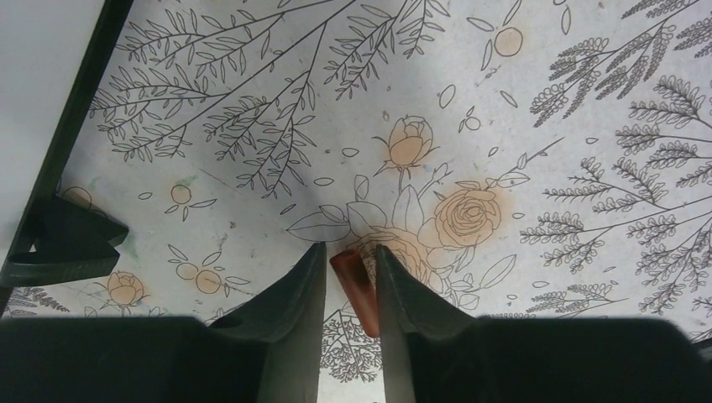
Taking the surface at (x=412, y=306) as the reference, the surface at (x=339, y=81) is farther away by 0.04m.
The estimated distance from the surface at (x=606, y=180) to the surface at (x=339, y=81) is 0.11m.
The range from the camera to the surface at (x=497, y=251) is 0.15m.
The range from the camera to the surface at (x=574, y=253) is 0.15m.
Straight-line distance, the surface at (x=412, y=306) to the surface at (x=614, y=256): 0.12m.
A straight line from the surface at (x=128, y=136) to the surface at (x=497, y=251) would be 0.15m long.
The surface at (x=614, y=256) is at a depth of 0.15m.
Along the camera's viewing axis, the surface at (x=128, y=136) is 0.13m out.
